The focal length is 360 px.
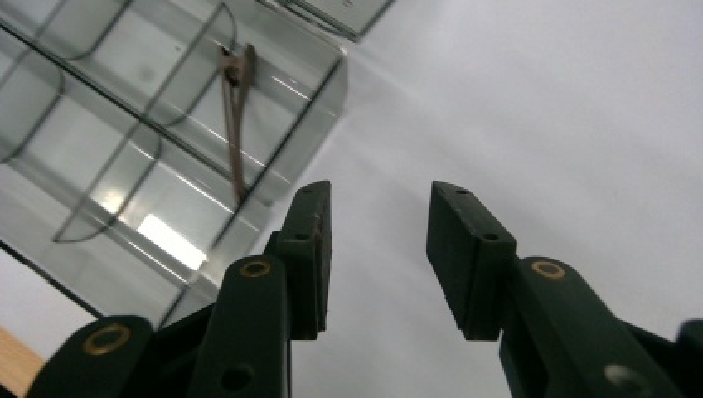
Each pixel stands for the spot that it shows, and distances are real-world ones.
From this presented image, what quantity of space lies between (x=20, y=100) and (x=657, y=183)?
29.5cm

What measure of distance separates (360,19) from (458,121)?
6.5cm

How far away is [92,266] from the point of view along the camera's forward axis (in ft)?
0.54

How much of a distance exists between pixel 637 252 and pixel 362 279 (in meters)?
0.12

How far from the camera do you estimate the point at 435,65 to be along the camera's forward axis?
0.17m

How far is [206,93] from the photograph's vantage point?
0.17 meters

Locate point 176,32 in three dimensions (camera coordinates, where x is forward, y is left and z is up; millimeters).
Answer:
(172, 84, 81)

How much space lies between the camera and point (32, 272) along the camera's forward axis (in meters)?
0.17

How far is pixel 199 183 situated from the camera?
6.55 inches

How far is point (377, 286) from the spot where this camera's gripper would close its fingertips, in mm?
57

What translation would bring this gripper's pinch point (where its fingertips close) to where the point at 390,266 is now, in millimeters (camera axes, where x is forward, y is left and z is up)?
(49, -9, -21)

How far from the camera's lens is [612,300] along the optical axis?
0.16m

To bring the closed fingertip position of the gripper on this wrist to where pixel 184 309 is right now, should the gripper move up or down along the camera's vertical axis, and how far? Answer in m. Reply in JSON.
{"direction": "down", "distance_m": 0.041}

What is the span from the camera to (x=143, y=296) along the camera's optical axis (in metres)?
0.16

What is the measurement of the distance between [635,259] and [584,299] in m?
0.13

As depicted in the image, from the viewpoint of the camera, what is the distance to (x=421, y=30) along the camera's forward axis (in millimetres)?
170

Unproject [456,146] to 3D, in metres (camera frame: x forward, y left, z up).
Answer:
(0.165, -0.049, 0.024)

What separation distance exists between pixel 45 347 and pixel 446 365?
7.14 inches

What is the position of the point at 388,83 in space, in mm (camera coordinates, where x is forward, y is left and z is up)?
(168, -18, 54)

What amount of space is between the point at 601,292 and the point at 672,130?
8.1 centimetres

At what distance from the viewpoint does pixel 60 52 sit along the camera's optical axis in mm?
172

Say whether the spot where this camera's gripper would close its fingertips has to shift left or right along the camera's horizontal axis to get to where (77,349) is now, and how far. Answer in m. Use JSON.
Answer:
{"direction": "left", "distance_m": 0.050}
